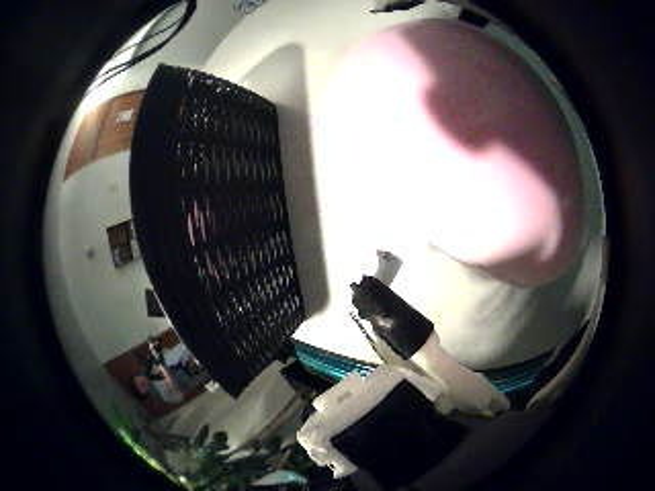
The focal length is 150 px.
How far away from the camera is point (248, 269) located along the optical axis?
127 mm

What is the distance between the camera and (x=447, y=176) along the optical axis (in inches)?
3.32

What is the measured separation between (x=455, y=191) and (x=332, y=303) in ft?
0.543

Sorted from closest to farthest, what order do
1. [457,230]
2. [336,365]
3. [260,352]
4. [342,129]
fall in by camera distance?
[457,230] → [342,129] → [260,352] → [336,365]

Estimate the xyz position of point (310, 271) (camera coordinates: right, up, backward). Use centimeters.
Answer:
(-1.6, -3.5, -18.0)

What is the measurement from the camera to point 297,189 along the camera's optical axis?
0.512ft

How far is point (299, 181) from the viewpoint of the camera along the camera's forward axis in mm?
152

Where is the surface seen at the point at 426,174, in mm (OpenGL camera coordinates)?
(74, 48, -92)

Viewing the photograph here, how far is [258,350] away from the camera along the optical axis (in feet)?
0.431

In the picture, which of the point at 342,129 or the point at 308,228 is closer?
the point at 342,129

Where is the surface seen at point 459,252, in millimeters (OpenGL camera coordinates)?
(103, -9, -93)

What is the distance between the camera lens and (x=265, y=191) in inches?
5.46

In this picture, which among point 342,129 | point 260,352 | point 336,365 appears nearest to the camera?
point 342,129

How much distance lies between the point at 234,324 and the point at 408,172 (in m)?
0.185

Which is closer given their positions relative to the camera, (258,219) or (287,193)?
(258,219)

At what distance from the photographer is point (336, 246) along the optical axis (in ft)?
0.494

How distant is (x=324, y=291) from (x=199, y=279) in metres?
0.130

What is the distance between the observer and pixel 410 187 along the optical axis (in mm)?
101

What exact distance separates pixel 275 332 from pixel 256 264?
3.30 inches

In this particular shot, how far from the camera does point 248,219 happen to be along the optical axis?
0.125 m

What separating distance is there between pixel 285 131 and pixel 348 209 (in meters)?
0.112

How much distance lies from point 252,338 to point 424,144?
22.1 cm

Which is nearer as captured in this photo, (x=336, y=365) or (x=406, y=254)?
(x=406, y=254)
